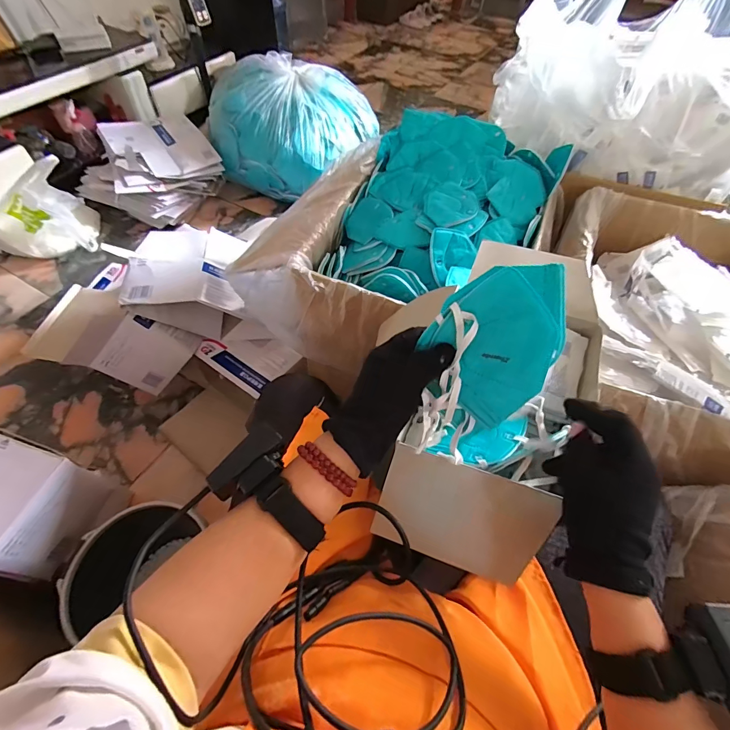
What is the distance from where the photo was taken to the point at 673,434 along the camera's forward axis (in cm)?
56.6

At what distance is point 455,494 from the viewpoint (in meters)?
0.419

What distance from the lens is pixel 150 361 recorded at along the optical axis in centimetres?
101.5

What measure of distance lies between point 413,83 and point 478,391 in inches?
102.78

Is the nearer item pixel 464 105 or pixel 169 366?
pixel 169 366

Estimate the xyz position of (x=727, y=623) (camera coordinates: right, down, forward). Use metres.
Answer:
(0.256, 0.182, 0.273)

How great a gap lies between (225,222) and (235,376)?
0.927 metres

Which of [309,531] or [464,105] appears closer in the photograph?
[309,531]

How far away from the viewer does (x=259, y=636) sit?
1.139ft

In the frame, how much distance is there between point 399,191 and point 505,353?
609mm

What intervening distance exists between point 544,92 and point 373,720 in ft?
3.344

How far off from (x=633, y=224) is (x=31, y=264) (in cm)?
190.5

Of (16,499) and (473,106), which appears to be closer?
(16,499)

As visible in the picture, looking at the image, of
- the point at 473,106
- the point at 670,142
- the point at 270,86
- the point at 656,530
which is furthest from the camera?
the point at 473,106

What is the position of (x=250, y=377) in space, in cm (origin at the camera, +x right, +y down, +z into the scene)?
(-29.3, 3.1, 99.0)

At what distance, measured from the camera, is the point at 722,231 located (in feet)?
2.673

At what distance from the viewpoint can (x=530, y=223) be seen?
2.554 ft

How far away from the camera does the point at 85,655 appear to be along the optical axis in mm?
233

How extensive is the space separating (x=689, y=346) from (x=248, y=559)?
2.546 feet

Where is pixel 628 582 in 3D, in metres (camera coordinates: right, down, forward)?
(0.196, 0.162, 0.288)

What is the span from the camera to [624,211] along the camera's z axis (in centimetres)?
85.3

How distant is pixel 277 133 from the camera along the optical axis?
1513 millimetres

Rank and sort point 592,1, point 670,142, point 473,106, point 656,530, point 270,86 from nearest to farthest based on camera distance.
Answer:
point 656,530, point 670,142, point 592,1, point 270,86, point 473,106
